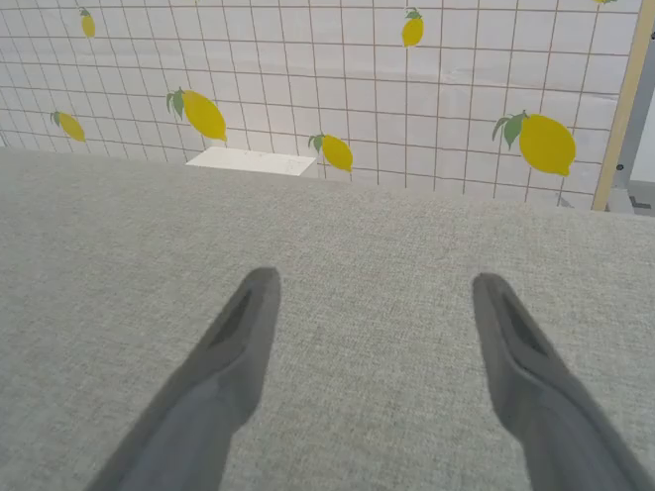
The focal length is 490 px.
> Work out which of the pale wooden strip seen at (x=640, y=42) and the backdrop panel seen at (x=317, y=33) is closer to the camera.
The pale wooden strip.
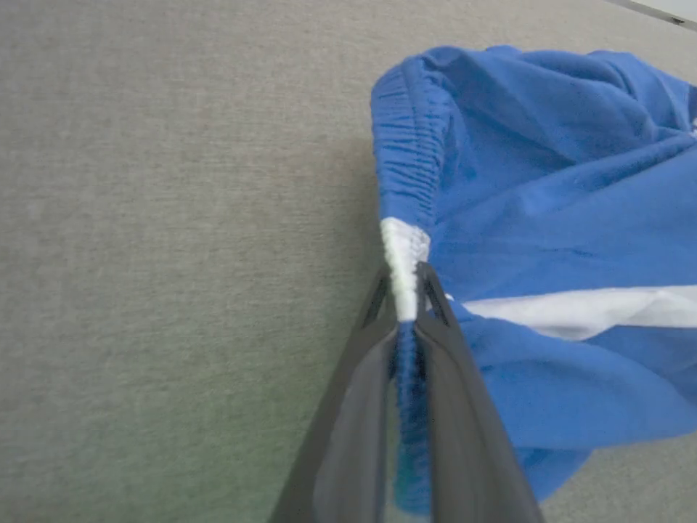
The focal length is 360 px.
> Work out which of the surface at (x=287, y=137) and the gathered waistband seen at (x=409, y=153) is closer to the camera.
The gathered waistband seen at (x=409, y=153).
